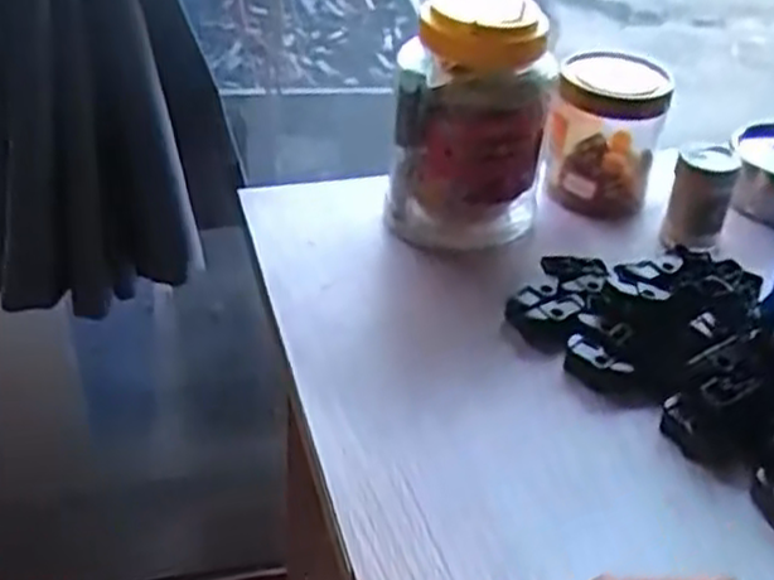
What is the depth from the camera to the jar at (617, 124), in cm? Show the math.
Opposite edges: (609, 51), (609, 218)
True size parallel to the image plane ≈ 13.1 cm
Apparent size = 218 - 51 = 167 px
Focal length ≈ 920 px
Distance = focal length * true size / apparent size = 920 * 13.1 / 167 = 72.2 cm
